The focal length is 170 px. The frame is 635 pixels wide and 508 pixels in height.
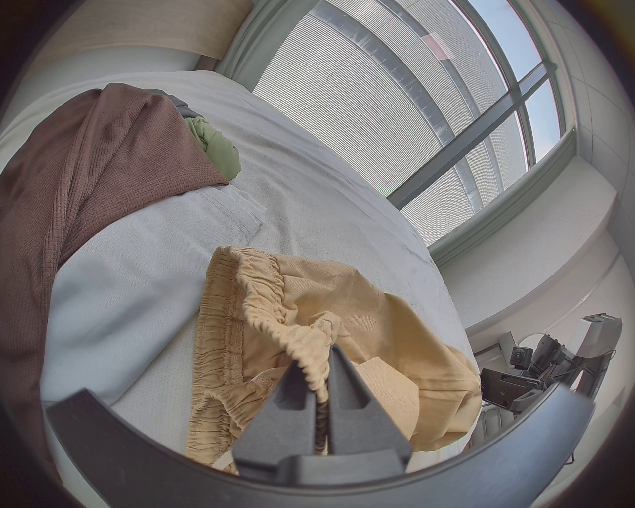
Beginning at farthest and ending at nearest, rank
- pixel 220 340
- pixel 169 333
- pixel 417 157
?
pixel 417 157 > pixel 220 340 > pixel 169 333

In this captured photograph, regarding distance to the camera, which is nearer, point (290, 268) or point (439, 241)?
point (290, 268)

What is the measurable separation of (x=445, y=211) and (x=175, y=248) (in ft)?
6.240

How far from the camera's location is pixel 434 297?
613 millimetres

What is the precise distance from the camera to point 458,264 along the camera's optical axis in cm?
162.3

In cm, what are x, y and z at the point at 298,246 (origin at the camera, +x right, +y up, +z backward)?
(-2.7, 1.2, -24.6)

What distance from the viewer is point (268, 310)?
0.076 m

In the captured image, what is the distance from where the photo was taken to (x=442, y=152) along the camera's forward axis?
42.09 inches

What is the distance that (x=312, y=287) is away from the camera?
11.2 centimetres

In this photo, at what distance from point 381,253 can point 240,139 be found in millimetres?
445

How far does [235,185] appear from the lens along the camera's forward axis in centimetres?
23.0

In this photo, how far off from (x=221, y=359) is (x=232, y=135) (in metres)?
0.400

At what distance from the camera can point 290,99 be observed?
0.817 metres

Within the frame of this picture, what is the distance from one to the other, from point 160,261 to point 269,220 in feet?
0.521

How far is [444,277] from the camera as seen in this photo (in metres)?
1.700

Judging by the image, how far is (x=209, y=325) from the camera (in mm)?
114

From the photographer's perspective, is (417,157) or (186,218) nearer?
(186,218)

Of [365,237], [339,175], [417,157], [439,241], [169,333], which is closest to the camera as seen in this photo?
[169,333]

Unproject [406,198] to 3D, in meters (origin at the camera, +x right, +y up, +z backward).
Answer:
(0.745, 0.468, -1.287)

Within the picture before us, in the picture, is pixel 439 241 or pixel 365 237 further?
pixel 439 241

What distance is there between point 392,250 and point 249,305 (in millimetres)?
537

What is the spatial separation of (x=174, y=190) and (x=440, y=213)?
1867 mm

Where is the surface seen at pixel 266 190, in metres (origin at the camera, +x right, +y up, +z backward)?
(-0.085, 0.108, -0.273)
